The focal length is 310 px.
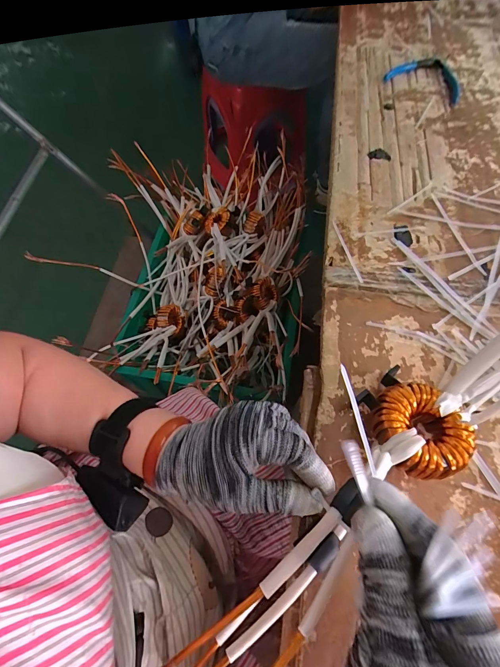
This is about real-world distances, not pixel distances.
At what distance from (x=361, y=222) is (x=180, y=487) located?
1.221 feet

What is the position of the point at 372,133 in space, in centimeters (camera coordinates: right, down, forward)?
(19.3, -31.5, 49.2)

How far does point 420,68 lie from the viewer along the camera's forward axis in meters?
0.565

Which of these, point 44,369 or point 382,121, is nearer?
point 44,369

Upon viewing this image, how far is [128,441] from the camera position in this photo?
0.263m

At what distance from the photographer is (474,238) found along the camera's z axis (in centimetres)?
40.1

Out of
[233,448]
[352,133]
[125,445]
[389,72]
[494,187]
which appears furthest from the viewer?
[389,72]

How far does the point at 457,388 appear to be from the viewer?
294 millimetres

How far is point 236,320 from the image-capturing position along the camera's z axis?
78.2 cm

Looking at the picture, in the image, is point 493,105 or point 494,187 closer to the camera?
point 494,187

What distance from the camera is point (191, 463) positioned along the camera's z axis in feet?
0.779

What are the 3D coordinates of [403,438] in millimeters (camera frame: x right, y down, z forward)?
(125, 85, 254)

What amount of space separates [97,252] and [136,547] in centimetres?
121.1

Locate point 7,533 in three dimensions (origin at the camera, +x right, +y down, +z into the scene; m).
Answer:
(-0.123, 0.101, 0.159)

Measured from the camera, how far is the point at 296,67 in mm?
835

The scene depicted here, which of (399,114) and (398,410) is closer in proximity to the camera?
(398,410)

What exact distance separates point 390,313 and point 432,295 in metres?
0.056

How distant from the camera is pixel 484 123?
50.4 cm

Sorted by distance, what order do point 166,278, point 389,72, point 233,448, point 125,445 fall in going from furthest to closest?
1. point 166,278
2. point 389,72
3. point 125,445
4. point 233,448

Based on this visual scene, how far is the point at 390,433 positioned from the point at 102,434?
0.806ft

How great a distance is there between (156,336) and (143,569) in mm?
489

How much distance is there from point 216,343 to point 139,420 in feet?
1.703

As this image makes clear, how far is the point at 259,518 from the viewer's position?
16.00 inches
